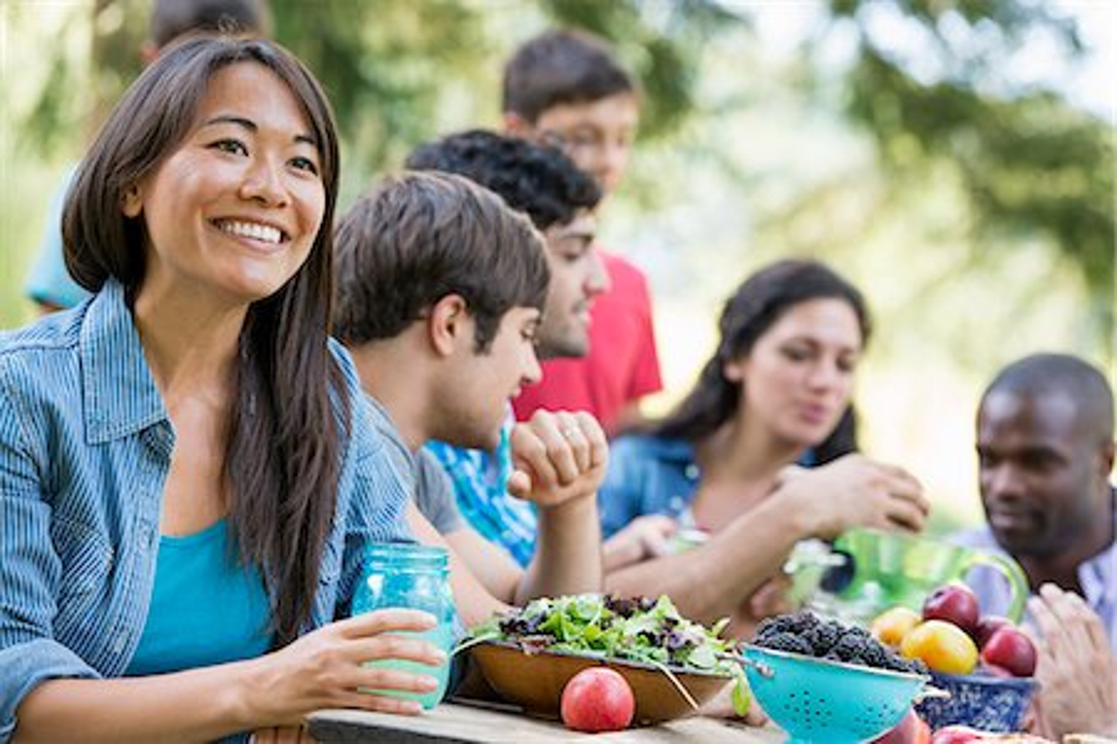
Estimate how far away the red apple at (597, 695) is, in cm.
258.2
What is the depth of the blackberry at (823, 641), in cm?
256.2
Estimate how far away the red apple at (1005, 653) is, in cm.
324.0
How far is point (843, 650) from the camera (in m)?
2.539
